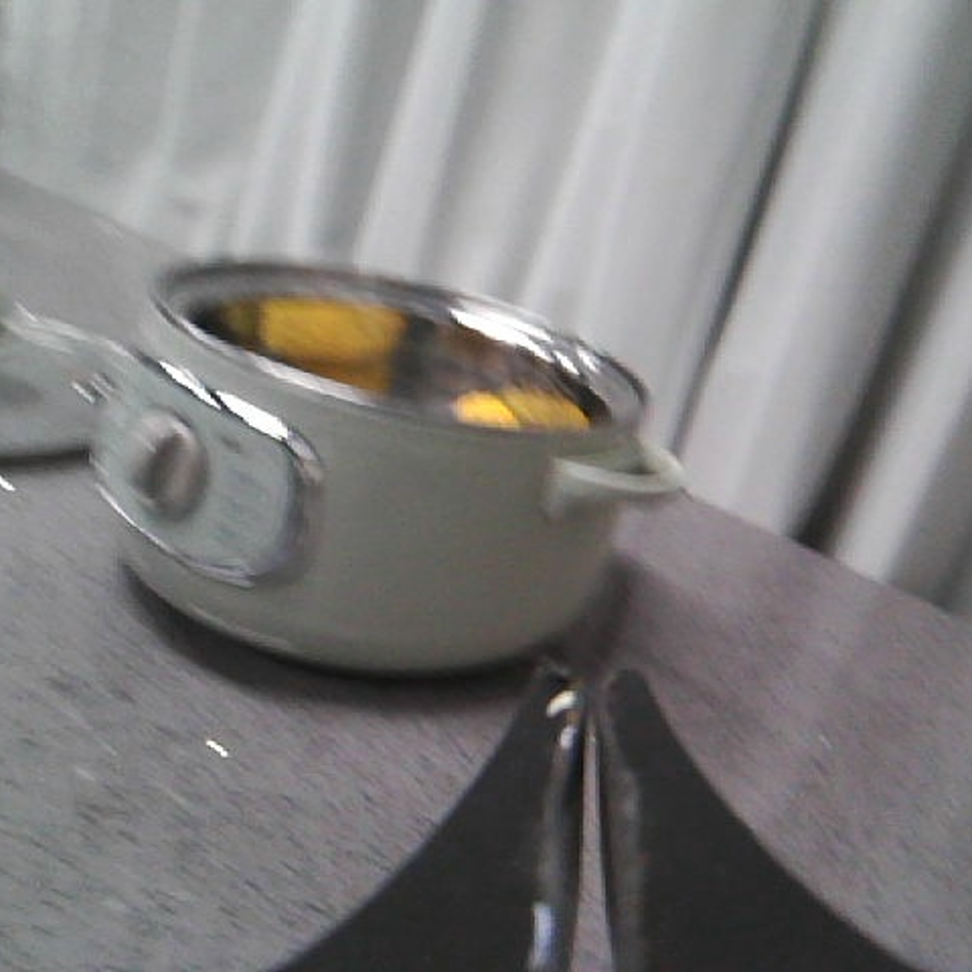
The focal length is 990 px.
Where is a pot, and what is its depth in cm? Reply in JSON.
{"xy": [373, 474], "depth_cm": 38.1}
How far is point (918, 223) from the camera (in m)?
0.717
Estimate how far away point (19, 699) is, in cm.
36.7
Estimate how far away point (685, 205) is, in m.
0.750
